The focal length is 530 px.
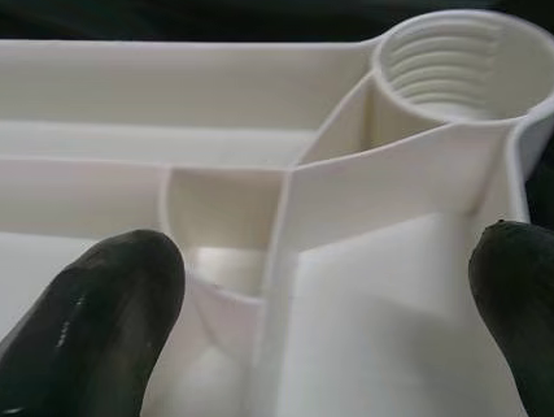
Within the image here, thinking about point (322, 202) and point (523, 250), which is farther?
point (322, 202)

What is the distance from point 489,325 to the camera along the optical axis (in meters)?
0.093

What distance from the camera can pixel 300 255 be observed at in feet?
0.449

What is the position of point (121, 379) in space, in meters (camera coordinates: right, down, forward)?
(-0.020, 0.022, 0.068)

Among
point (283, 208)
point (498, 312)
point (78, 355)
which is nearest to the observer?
point (78, 355)

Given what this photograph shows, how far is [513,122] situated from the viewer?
12.6 cm

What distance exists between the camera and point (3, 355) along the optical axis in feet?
0.199

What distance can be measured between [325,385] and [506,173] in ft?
0.217

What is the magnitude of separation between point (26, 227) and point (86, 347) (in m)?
0.107

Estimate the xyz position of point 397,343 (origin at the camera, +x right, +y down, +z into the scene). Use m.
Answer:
(0.028, 0.031, 0.120)

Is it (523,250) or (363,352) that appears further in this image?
(363,352)

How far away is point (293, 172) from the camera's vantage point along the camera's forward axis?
129 millimetres

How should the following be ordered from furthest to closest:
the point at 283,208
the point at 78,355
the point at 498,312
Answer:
the point at 283,208 → the point at 498,312 → the point at 78,355

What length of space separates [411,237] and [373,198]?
15 mm

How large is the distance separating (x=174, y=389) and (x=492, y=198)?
9.0 centimetres

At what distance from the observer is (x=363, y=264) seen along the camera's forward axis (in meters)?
0.136

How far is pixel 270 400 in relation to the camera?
113 millimetres

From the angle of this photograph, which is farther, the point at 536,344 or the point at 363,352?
the point at 363,352

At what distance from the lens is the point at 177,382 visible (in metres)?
0.117

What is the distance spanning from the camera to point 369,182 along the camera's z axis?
0.133 m

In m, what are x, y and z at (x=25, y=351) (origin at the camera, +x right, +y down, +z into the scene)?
(-0.029, 0.017, 0.060)

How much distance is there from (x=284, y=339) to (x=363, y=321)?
2.0cm

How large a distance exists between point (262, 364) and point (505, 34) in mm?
108
